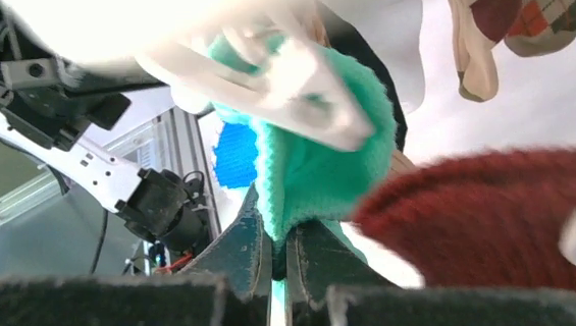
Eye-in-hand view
How far off is the green cuff near (324, 167) from point (115, 181)? Reply in plain English.
That's roughly 47.7 cm.
How far off is point (24, 257) from the blurred white clip near (303, 94)? Reply in plain English.
That's roughly 87.5 cm.
How far off is point (322, 159) from point (280, 61)? Reply in plain English.
That's roughly 2.7 cm.
How far off is point (30, 99) from point (83, 167)? Reply in plain English.
That's roughly 26.1 cm.
distance camera point (115, 181)
Reply in plain English.
Around 53.5 cm.
I'd like the distance from the camera to point (30, 99). Reply in plain English.
Its depth is about 27.5 cm.
How far back from the lens is the green cuff near (324, 167)? Reply in plain English.
About 11.2 cm.
Camera-to-blurred white clip near (303, 94) range? Reply in plain English.
Roughly 9.9 cm.
